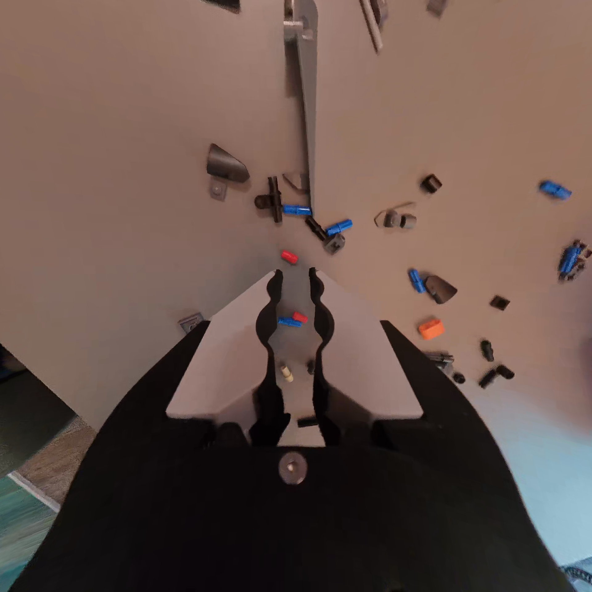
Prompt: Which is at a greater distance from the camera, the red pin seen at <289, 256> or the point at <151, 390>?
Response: red pin seen at <289, 256>

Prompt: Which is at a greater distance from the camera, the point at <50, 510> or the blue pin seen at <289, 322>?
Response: point at <50, 510>

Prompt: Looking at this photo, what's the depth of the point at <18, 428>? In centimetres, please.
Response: 25.1

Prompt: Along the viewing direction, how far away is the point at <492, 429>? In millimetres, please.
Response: 208

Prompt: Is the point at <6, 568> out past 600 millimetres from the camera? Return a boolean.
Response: True

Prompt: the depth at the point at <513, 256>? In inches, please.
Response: 6.2

